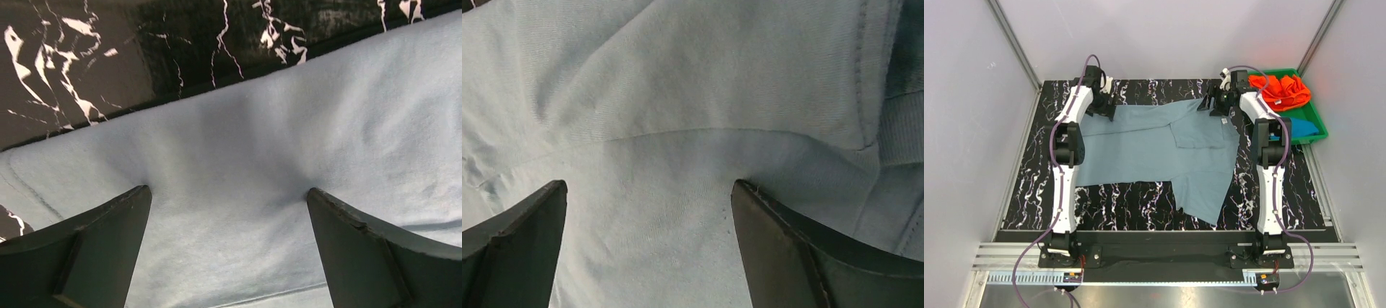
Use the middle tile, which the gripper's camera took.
Query: you're the gripper. is the cloth at (659, 77) less than 4in from your fingertips? Return a boolean.
Result: true
